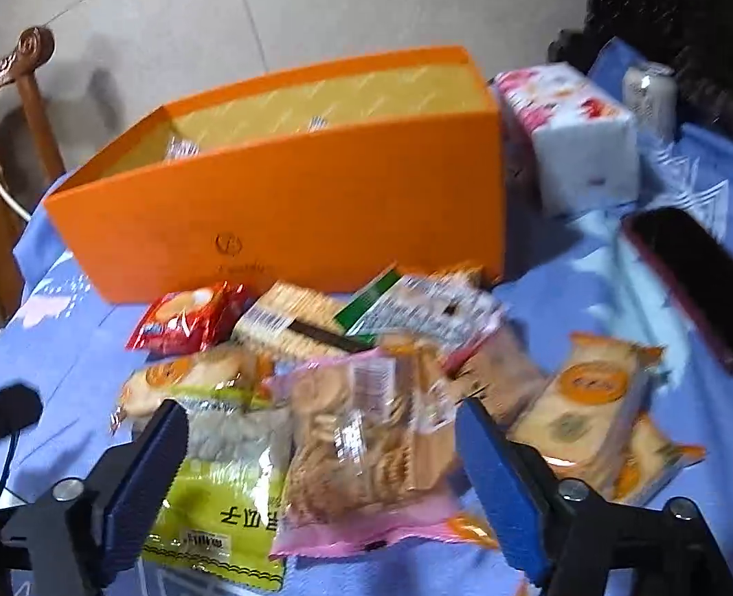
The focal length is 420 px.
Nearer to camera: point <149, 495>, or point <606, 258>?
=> point <149, 495>
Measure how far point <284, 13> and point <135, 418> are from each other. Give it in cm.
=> 52.5 cm
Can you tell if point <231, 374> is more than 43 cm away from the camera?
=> no
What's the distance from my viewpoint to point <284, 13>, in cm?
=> 47.2 cm
